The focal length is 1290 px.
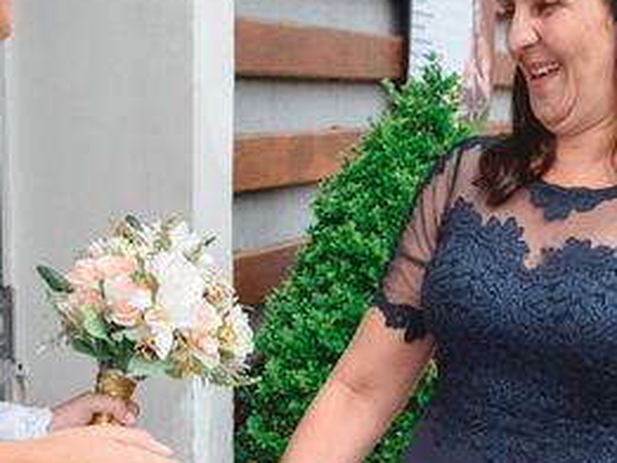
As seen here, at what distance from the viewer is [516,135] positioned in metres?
2.04

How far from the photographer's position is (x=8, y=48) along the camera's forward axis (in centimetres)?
286

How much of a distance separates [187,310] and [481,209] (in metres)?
0.58

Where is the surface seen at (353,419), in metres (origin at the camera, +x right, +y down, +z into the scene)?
(0.07, 0.31, 2.11)

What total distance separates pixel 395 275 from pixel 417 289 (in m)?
0.05

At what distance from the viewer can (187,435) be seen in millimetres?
2746

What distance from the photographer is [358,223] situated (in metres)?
2.80

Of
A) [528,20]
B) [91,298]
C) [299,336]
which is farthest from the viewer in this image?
[299,336]

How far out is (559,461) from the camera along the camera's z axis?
1.82m

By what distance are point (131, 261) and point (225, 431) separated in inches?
50.5

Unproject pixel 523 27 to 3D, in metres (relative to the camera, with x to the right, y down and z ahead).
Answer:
(0.32, -0.30, 1.91)

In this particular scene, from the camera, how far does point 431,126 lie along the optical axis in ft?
9.51

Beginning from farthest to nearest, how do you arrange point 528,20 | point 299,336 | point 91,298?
point 299,336, point 528,20, point 91,298

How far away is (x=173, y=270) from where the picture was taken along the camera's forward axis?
5.25 ft

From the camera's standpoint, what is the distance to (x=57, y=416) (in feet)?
5.71

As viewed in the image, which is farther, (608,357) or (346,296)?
(346,296)

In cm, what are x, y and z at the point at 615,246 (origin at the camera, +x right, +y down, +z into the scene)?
(44, 2, 182)

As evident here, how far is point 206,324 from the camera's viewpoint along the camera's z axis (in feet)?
5.31

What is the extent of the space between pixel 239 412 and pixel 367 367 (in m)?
0.93

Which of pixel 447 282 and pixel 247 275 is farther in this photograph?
pixel 247 275

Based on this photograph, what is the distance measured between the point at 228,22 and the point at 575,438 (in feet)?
4.35

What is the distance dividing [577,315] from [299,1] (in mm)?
1907

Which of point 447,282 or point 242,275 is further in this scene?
point 242,275
